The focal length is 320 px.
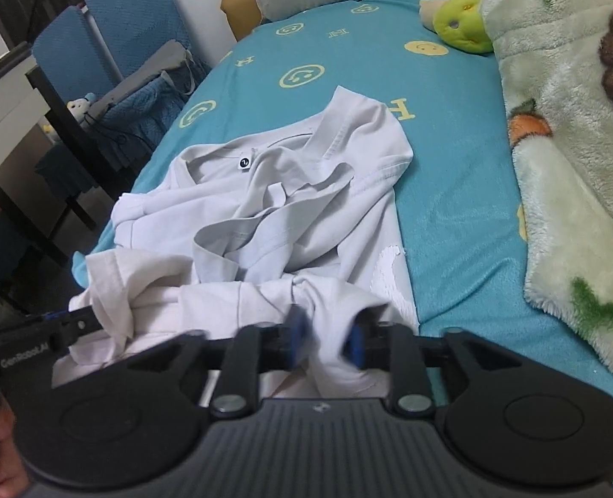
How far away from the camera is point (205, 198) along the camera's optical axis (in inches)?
9.67

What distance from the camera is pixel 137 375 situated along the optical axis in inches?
2.44

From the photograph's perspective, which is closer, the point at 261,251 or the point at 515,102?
the point at 261,251

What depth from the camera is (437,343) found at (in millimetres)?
86

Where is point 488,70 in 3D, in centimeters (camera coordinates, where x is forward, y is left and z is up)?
(32.3, -24.2, 23.9)

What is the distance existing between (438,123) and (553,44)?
0.143m

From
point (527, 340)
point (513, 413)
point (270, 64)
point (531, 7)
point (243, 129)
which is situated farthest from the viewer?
point (270, 64)

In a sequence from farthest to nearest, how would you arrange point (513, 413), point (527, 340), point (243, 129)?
point (243, 129), point (527, 340), point (513, 413)

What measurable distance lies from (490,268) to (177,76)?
0.995 m

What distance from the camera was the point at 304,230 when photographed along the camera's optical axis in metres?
0.199

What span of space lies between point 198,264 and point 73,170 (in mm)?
1198

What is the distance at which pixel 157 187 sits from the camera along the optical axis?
0.327 metres

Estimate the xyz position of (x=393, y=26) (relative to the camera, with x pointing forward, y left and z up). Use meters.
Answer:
(0.490, -0.165, 0.435)

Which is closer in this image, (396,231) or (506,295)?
(506,295)

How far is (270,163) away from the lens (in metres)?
0.238

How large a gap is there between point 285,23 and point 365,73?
0.531 metres

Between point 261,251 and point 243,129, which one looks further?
point 243,129

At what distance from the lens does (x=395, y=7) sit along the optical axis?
0.592 metres

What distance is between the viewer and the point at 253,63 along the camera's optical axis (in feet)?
1.823

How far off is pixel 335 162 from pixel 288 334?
180mm

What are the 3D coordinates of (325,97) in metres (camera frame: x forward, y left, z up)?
(0.366, -0.022, 0.190)

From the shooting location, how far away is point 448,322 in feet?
0.531

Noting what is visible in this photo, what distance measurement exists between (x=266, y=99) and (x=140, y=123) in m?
0.664
